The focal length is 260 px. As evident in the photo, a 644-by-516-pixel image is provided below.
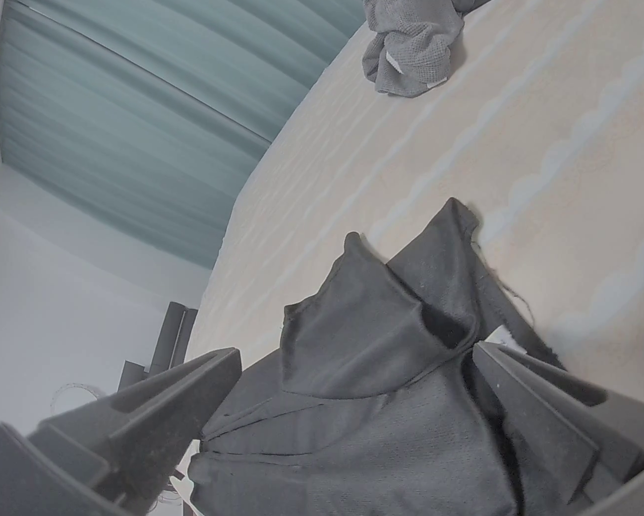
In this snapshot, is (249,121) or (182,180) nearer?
(249,121)

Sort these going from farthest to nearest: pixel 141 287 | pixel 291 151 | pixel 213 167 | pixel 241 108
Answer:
1. pixel 141 287
2. pixel 213 167
3. pixel 241 108
4. pixel 291 151

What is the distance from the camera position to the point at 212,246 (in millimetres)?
2319

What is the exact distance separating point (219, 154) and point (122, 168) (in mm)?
812

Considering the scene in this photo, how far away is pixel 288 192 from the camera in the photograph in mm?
547

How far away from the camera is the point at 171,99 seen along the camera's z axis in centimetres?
125.6

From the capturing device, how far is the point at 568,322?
0.283 feet

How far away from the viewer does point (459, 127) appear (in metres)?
0.182

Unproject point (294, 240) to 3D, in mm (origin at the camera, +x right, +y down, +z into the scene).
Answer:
(-44, -27, 404)

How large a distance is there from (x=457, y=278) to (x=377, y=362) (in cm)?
7.8

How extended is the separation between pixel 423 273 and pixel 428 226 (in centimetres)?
3.4

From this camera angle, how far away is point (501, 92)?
0.149m

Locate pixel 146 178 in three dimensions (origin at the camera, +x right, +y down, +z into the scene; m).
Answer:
(-1.327, -0.548, 1.681)

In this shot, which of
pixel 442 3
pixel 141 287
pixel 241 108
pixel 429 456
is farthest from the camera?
pixel 141 287

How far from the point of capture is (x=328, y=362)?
220mm

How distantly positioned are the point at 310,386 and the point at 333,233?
167 millimetres

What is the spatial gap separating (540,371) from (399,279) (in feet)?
0.410

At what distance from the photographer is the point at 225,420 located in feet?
1.196

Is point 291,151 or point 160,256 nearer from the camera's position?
point 291,151

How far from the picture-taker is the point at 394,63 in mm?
269

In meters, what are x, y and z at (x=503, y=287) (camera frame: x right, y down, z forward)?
(0.099, 0.019, 0.121)

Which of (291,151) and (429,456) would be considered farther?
(291,151)
